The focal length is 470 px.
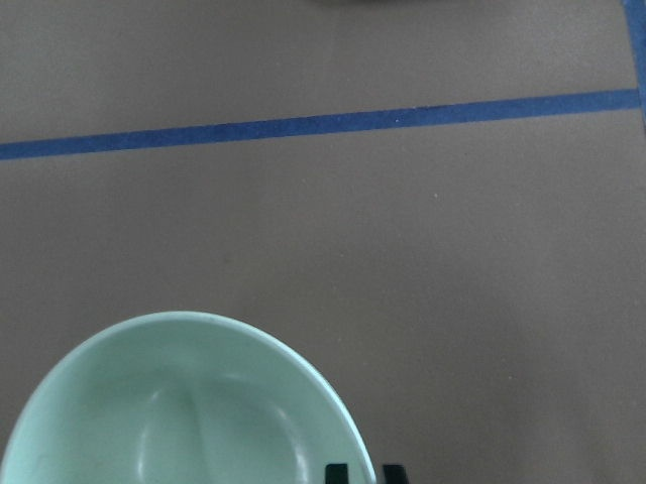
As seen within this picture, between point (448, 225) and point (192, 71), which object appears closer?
point (448, 225)

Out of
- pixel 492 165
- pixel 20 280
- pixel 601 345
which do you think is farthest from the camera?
pixel 20 280

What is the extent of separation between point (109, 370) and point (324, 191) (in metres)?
0.120

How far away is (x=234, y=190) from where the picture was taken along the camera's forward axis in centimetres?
23.3

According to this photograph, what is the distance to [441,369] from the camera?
200 millimetres

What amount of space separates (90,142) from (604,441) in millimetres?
280

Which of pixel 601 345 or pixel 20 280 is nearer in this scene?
pixel 601 345

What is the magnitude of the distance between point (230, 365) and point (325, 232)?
0.241 feet

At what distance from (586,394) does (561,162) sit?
10.0cm

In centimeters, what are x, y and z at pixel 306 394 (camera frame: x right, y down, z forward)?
(-0.7, 6.3, 19.1)

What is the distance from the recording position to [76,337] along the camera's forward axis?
0.231 m

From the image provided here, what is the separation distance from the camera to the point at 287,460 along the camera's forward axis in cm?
19.8

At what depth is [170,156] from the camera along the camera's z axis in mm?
242

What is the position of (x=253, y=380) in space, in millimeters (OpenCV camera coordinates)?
(-30, 60, 199)

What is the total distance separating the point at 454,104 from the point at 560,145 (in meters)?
0.051

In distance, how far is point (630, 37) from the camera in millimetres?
215

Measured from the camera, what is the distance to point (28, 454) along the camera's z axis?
172 mm

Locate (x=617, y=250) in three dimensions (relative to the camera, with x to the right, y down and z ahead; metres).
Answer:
(0.125, 0.004, 0.198)

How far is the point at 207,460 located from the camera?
0.661 ft

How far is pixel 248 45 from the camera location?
0.248m

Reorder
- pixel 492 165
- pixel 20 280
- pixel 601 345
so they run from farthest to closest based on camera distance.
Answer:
1. pixel 20 280
2. pixel 492 165
3. pixel 601 345

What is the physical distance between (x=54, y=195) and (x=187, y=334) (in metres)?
0.127

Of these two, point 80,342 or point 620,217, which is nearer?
point 620,217
